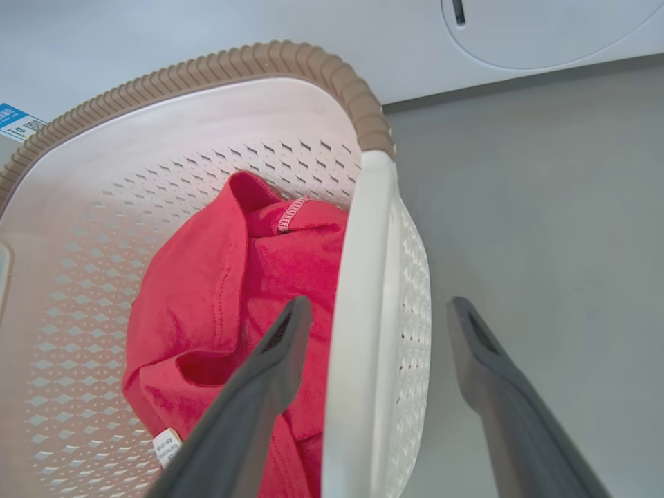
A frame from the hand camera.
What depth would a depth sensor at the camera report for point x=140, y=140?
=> 6.8 inches
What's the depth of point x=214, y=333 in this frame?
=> 7.2 inches
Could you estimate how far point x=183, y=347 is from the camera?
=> 7.4 inches
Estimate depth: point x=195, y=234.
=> 7.8 inches
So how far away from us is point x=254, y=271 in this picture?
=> 7.2 inches
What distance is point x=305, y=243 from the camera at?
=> 6.9 inches
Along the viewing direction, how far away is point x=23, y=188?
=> 7.2 inches
